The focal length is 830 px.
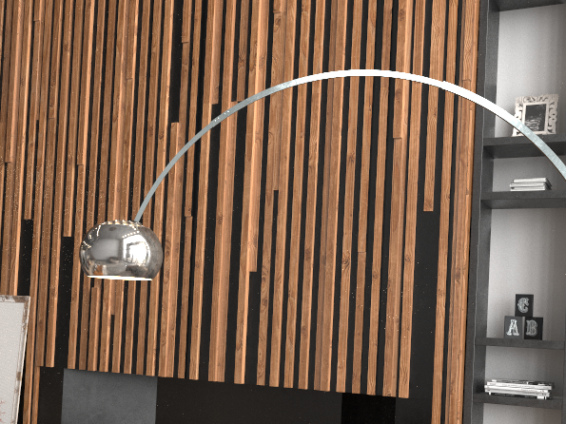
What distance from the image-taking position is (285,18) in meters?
4.82

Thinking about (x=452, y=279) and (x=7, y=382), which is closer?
(x=452, y=279)

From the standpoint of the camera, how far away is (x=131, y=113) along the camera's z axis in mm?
5152

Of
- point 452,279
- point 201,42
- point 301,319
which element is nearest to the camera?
point 452,279

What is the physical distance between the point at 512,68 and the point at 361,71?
1807 millimetres

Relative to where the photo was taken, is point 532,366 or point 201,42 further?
point 201,42

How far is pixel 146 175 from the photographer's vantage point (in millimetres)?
5037

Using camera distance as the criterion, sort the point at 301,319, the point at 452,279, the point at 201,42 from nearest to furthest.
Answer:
1. the point at 452,279
2. the point at 301,319
3. the point at 201,42

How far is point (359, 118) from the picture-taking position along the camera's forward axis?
4577mm

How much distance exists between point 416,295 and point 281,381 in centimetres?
88

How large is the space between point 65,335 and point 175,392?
801mm

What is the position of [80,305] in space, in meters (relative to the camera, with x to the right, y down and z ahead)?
(-1.27, 0.59, 5.13)

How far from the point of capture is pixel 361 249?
4441mm

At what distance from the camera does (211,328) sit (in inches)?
185

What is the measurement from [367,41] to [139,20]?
150cm

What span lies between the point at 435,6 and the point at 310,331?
180 cm

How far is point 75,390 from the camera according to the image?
515 centimetres

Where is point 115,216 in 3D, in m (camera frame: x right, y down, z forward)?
(-1.03, 0.03, 5.10)

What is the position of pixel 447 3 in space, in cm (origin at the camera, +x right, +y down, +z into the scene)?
(83, -105, 448)

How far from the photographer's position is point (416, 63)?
446 cm

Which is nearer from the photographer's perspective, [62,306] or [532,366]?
[532,366]

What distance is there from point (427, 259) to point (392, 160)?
56 cm

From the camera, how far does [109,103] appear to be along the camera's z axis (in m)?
5.23
